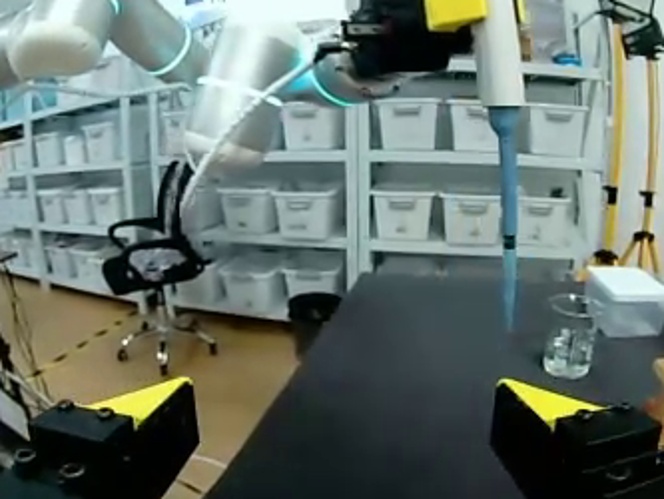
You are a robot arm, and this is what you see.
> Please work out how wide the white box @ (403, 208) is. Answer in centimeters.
24.7
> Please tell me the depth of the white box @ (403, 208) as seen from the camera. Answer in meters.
1.910
